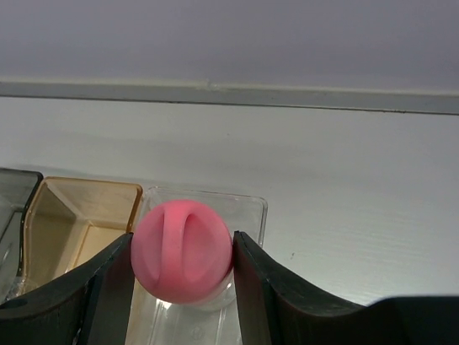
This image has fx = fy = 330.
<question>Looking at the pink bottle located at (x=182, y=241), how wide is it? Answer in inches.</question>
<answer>1.6in.</answer>
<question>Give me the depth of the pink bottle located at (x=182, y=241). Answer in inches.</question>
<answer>4.9in.</answer>
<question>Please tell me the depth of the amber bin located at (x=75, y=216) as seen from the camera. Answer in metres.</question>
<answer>0.290m.</answer>
